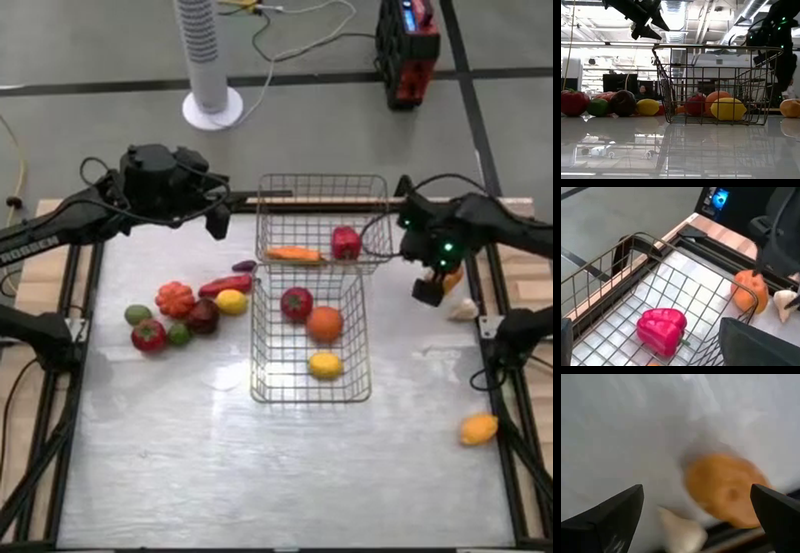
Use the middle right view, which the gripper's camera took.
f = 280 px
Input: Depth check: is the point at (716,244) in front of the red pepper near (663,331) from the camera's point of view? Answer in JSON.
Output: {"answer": false}
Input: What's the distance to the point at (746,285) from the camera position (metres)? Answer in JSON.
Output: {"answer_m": 0.577}
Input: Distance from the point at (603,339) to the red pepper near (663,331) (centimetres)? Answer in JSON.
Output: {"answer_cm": 9.8}
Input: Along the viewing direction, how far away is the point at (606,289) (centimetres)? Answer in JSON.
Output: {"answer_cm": 48.7}
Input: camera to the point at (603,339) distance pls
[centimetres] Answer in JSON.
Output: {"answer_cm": 43.1}
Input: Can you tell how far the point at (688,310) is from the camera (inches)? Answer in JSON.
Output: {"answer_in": 20.8}
